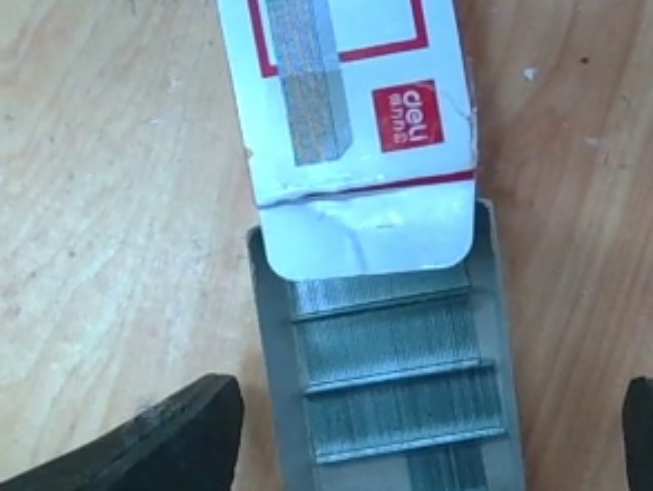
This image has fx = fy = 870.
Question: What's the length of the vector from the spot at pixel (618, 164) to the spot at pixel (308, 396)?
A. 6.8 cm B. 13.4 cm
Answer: A.

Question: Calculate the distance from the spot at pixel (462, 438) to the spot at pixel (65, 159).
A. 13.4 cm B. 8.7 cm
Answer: B.

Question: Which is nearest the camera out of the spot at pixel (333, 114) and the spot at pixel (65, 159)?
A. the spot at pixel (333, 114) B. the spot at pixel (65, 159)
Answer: A.

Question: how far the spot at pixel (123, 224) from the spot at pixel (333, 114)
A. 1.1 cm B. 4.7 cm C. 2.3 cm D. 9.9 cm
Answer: B.

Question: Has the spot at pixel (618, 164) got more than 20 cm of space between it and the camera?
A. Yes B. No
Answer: B.

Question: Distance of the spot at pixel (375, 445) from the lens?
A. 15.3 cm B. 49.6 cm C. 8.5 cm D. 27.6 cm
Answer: A.

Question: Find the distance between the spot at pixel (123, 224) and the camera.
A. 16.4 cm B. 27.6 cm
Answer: A.

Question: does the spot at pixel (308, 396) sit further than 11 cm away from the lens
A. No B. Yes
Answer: B.

